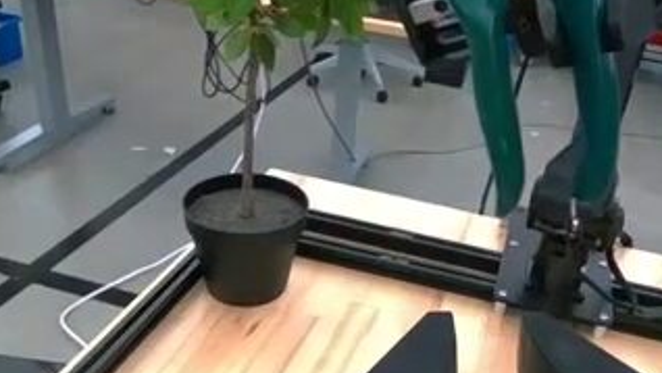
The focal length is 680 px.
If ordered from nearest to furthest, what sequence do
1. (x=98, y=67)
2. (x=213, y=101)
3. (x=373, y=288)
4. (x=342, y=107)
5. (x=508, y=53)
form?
(x=508, y=53) < (x=373, y=288) < (x=342, y=107) < (x=213, y=101) < (x=98, y=67)

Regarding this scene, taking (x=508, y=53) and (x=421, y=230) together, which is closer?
(x=508, y=53)

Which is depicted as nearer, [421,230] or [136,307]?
[136,307]

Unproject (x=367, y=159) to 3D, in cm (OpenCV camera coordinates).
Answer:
(17.1, -11.8, 301.7)

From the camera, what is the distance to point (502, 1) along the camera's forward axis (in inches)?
8.17

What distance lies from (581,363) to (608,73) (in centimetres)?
15.7

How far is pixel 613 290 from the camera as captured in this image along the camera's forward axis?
70.6 centimetres

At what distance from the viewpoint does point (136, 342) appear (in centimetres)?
63.3

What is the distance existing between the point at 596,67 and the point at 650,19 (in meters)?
0.034

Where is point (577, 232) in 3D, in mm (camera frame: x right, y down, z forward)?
(246, 45, 643)

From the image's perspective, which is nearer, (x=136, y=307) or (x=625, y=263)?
(x=136, y=307)

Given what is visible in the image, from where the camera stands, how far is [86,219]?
2.420 metres

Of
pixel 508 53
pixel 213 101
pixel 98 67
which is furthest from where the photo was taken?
pixel 98 67

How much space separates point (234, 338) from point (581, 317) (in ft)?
1.153

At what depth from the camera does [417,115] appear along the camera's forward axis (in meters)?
3.514

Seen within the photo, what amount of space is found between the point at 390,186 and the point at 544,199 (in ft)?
7.119

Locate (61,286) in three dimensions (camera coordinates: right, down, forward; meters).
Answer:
(-0.777, 0.297, 2.083)

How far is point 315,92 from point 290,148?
0.641 meters

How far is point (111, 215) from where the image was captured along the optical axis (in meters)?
2.456

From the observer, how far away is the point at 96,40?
13.364 feet

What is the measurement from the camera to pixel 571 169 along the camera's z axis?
0.621m

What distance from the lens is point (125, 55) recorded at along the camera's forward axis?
12.714 ft

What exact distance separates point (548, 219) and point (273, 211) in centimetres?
27.5
